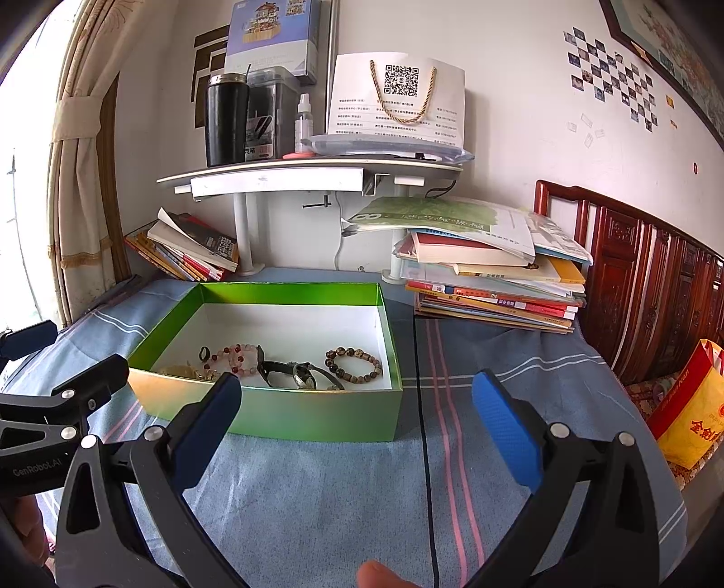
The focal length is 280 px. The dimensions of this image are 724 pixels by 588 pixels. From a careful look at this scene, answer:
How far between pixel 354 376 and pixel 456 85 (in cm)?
51.0

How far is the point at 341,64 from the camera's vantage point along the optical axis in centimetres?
37.8

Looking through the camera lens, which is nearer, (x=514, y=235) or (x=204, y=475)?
(x=204, y=475)

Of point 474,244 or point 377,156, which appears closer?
point 377,156

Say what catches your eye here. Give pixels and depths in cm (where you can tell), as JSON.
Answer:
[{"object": "yellow-red bag", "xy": [692, 415]}, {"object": "pink bead bracelet", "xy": [232, 360]}, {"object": "black-strapped watch", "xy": [293, 374]}, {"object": "green box", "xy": [316, 417], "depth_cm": 22.0}, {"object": "brown bead bracelet", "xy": [353, 363]}, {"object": "carved wooden headboard", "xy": [643, 290]}]

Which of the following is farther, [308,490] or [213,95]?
[213,95]

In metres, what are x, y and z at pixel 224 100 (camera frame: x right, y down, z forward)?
(-0.208, -0.303, 0.320)

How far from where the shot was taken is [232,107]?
1.094 feet

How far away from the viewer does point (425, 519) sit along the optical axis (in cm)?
16.5

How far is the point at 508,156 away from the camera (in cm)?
51.4

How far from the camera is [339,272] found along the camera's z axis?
656 millimetres

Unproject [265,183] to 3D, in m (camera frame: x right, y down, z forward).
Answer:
(-0.117, -0.139, 0.319)

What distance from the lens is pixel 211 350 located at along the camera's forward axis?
0.354 meters

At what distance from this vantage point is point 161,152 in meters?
0.570

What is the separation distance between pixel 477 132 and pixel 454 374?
0.513 meters

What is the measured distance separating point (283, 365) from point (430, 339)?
20.8 centimetres

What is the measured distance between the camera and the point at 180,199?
63.0 centimetres

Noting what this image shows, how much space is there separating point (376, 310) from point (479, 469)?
25.7cm
